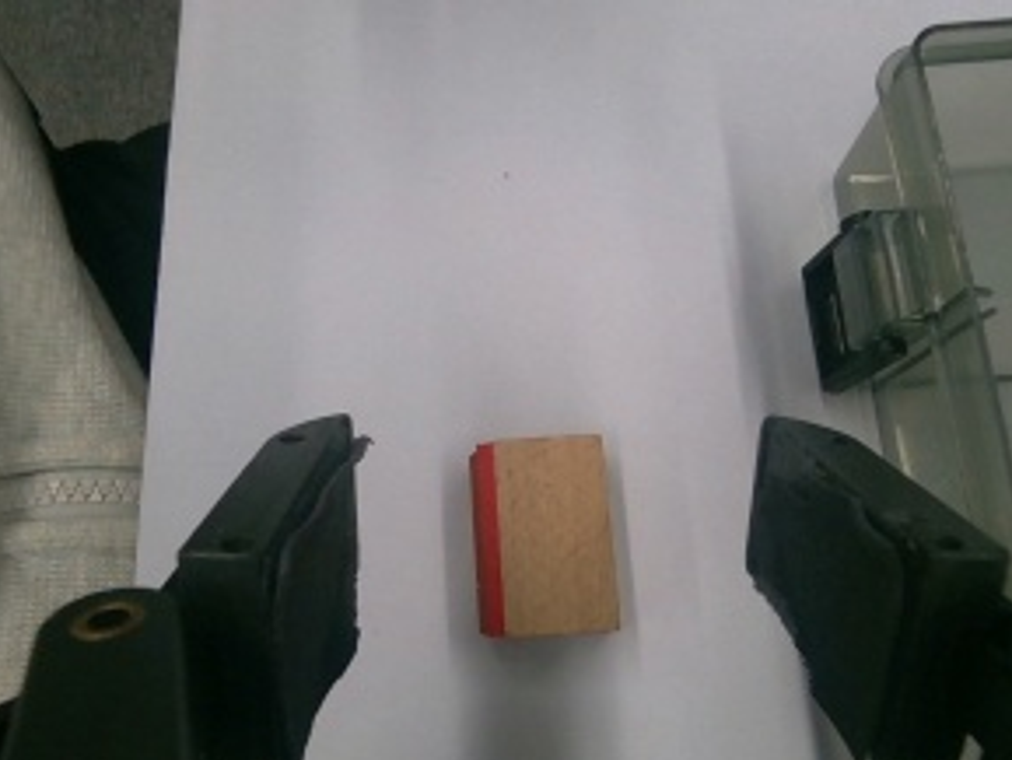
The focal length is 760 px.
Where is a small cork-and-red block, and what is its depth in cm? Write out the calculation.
Pixel: (548, 534)
Opposite edges: (538, 440), (550, 636)
Size in the image = sqrt((550 - 538)**2 + (636 - 440)**2) = 196 px
Actual size ~ 3.5 cm
Depth = focal length * actual size / size in the image = 760 * 3.5 / 196 = 13.6 cm
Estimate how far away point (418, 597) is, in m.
0.151
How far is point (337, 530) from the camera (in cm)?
8.6
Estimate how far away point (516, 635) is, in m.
0.134
